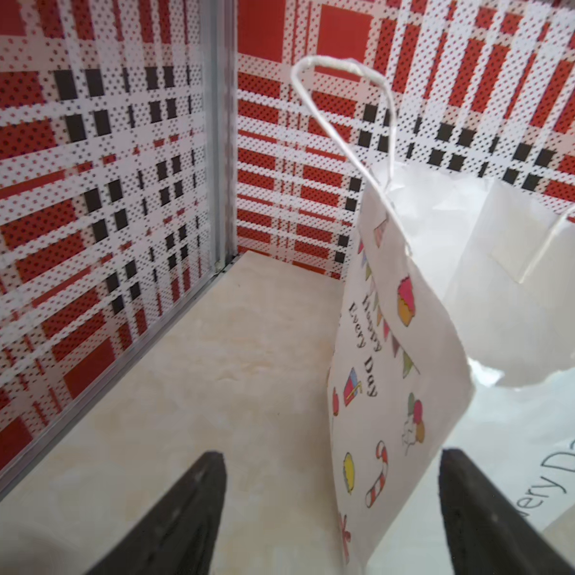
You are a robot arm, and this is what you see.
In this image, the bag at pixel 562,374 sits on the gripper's right.
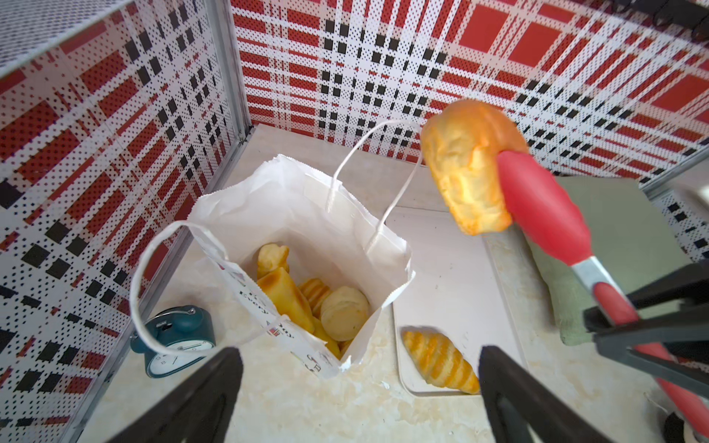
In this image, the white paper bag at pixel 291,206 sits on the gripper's left.
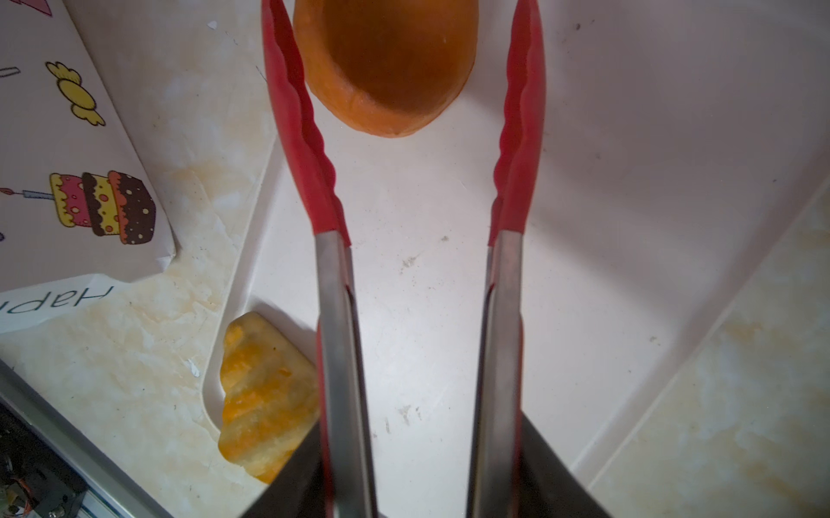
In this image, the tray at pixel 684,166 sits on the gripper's right.
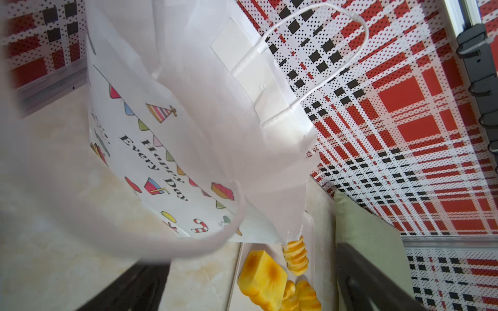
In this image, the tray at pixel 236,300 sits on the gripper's left.
